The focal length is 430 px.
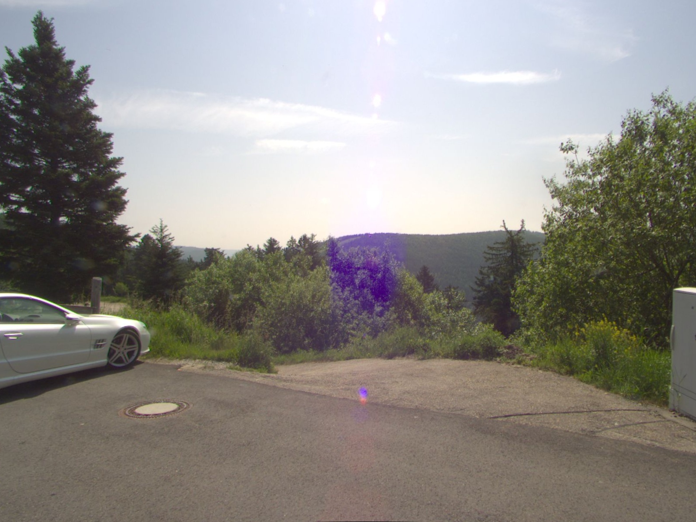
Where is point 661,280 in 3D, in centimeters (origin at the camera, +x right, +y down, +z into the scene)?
(715, 42, 945)

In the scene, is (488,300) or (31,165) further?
(488,300)

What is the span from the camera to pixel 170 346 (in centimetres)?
861

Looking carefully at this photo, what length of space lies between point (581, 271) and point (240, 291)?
59.1 ft

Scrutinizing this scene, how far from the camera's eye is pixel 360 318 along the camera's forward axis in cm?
1622

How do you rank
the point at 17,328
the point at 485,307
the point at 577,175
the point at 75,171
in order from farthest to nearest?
1. the point at 485,307
2. the point at 75,171
3. the point at 577,175
4. the point at 17,328

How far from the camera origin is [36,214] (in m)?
18.5

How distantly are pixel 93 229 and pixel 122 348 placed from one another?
500 inches

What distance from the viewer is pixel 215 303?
26378 millimetres

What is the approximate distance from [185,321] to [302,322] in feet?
19.8

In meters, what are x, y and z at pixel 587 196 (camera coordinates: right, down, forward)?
(5.62, -1.44, 9.79)

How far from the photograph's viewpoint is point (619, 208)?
9.10 metres

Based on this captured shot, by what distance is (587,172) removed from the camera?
30.9ft

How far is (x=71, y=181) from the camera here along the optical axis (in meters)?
17.1

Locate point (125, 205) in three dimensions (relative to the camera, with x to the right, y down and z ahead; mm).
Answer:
(-10102, -2431, 19933)

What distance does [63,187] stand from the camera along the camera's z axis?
17039 mm

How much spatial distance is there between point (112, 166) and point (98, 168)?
6.11ft

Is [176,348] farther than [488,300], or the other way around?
[488,300]

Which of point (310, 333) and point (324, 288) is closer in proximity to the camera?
point (310, 333)

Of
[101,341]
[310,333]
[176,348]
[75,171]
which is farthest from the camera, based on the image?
[75,171]

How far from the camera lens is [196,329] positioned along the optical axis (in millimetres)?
9653

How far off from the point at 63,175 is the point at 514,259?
55.5m

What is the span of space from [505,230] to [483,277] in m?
7.01
